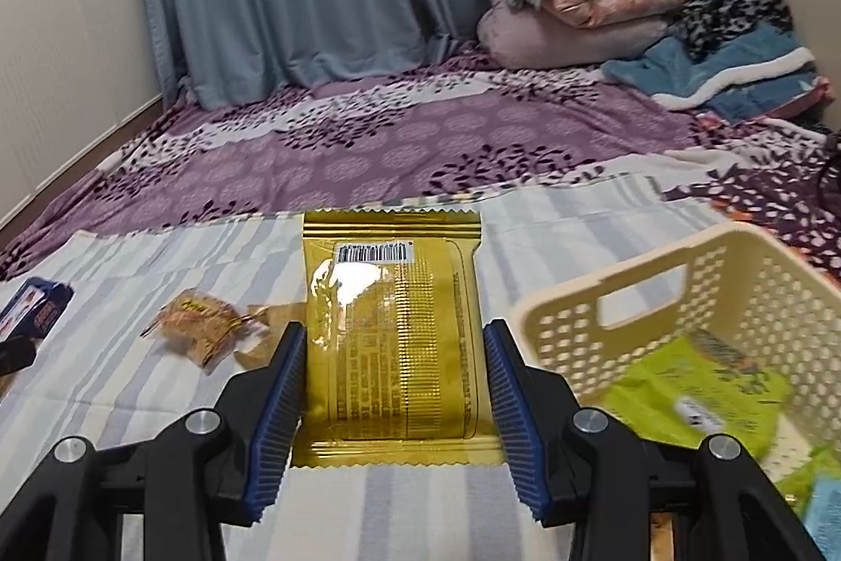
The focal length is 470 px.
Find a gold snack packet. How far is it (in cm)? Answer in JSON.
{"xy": [390, 328], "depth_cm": 11.4}
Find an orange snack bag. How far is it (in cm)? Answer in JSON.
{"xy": [193, 320], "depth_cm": 39.6}
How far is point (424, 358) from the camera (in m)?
0.109
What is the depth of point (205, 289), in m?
0.525
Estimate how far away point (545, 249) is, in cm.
47.5
